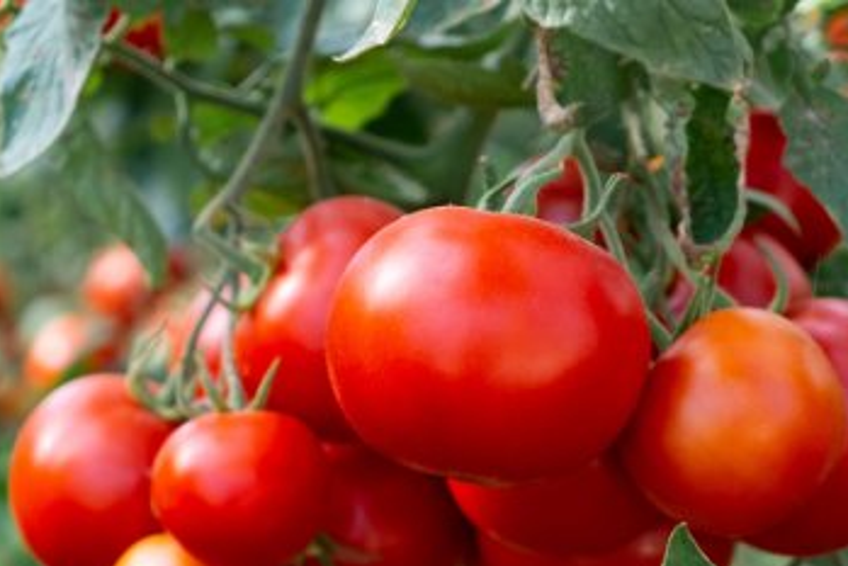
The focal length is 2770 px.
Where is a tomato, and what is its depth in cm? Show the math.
Location: (487, 346)
Opposite edges: (331, 324), (647, 368)
Span in the image = √((647 − 331)² + (368 − 324)²) = 319 px
Real span ≈ 7.6 cm
Depth = focal length × real span ÷ span in the image = 2770 × 7.6 ÷ 319 = 66.0 cm
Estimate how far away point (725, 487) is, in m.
0.670
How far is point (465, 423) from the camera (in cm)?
66.0
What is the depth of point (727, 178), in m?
0.722
